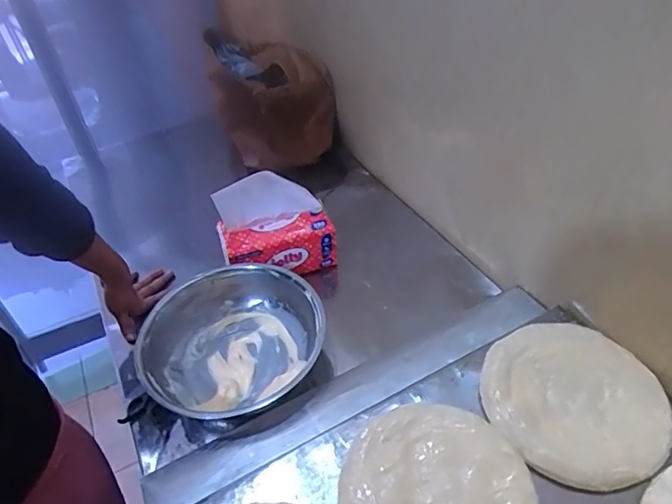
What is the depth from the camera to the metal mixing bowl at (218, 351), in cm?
77.5
